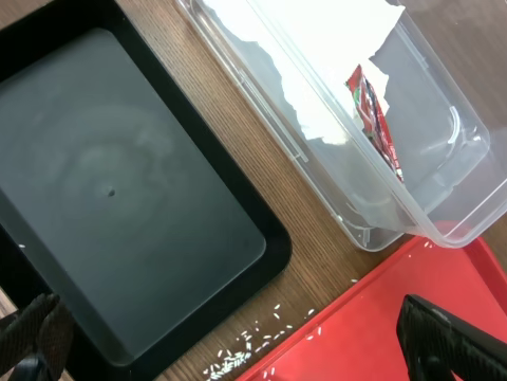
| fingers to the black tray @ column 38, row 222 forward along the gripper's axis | 17 centimetres |
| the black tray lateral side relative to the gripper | left |
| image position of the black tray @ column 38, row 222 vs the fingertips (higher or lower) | higher |
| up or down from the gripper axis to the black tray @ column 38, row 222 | down |
